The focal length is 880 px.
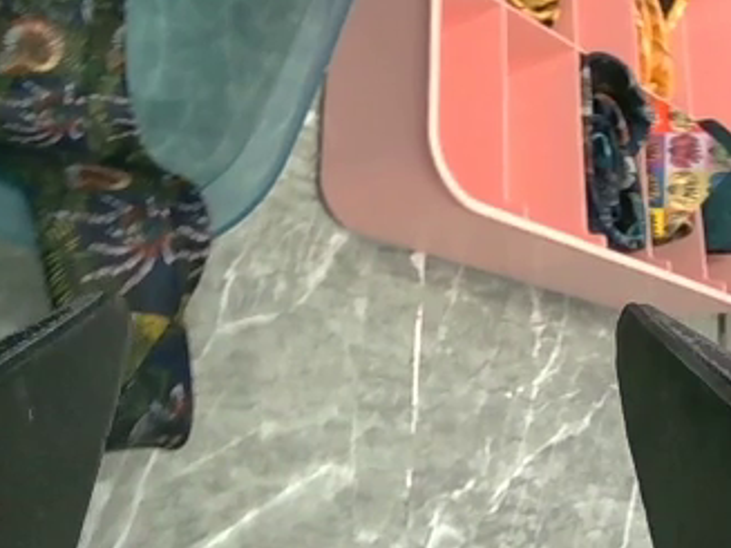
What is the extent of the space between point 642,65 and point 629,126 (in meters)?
0.088

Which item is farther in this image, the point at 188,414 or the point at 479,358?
the point at 479,358

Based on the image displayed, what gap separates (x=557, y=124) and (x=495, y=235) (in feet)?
0.311

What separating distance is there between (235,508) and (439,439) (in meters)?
0.117

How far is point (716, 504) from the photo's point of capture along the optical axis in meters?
0.101

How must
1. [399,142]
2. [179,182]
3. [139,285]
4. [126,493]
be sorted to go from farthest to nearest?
[399,142], [126,493], [179,182], [139,285]

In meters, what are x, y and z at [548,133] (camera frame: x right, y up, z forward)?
(0.095, 0.073, 0.445)

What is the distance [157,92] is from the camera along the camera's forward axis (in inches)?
13.83

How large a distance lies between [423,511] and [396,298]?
99 millimetres

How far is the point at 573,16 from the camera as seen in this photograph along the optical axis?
447 mm

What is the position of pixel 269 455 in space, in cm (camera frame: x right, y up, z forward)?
(-3.8, -7.2, 35.9)

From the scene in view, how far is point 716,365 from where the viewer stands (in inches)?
4.34

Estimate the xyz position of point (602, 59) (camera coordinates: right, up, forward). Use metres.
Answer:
(0.124, 0.113, 0.448)

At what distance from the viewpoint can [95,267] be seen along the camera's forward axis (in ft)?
0.750

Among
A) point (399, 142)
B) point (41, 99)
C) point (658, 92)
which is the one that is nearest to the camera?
point (41, 99)

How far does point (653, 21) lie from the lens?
53.8 cm

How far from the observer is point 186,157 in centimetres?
35.6

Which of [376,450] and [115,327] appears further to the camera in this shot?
[376,450]

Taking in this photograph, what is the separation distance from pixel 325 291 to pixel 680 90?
27.5 centimetres

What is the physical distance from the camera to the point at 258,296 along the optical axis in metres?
0.368

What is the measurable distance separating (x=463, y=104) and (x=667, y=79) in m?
0.186

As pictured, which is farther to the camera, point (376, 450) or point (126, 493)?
point (376, 450)

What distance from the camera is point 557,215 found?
0.430 m
